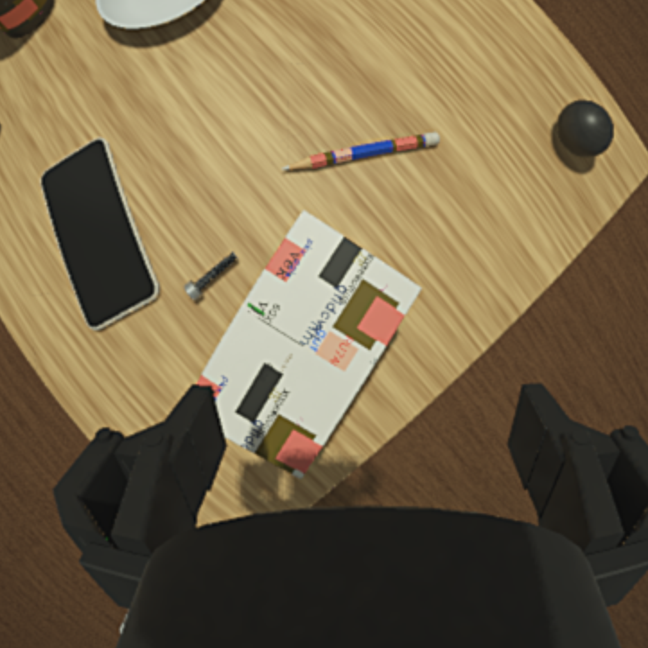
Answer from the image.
Q1. Approach-axis distance from fingertips to the bolt at 207,277, please. [centimetres] Leave out the unit.
A1. 18.2

Q2. how far left right up down to get on point 241,110
[centimetres]
A2. left 10.2 / up 10.1

Q3. The ball at 586,128 closer than 20 centimeters to the fingertips? (Y/N)
A3. N

Q4. Seen from my wrist camera, is the phone at 97,236 above or below my line, and how far? [centimetres]
A4. up 1.7

